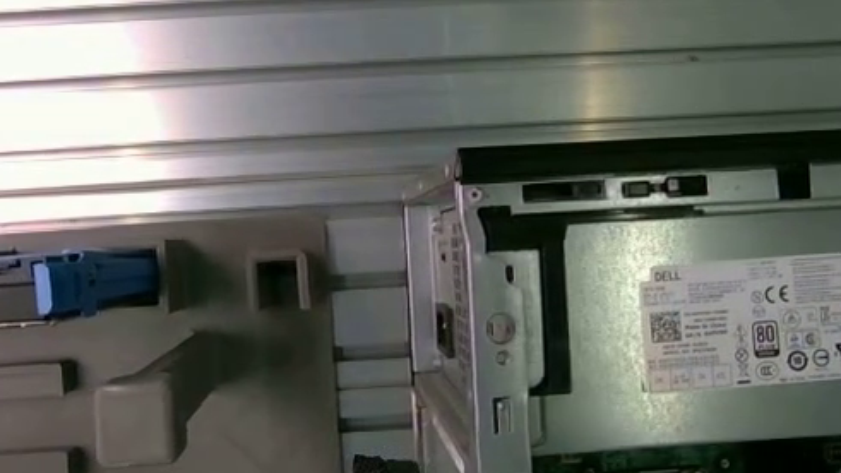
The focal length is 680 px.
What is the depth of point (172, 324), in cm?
37.0
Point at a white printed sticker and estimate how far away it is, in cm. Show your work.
Position in the image: (754, 323)
Edges: (750, 260), (759, 384)
Size in pixels = sqrt((759 - 750)^2 + (384 - 260)^2) = 124 px
Actual size: about 4.1 cm
Distance = focal length * actual size / size in pixels = 680 * 4.1 / 124 = 22.5 cm
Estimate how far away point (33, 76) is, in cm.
38.0
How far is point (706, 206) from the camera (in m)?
0.22
